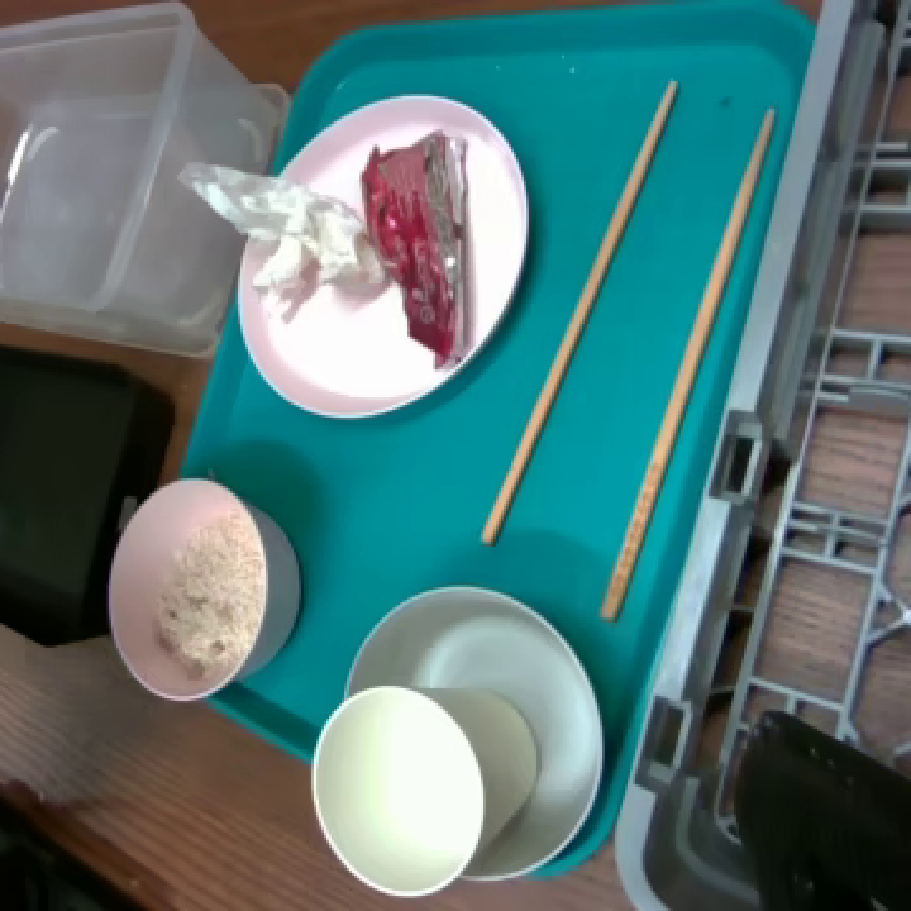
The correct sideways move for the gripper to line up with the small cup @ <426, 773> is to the right.
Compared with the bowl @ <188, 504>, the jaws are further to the right in the image.
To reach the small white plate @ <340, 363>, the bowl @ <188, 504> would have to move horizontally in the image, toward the right.
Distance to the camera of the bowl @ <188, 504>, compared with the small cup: farther.
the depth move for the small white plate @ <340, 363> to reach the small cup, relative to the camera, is closer
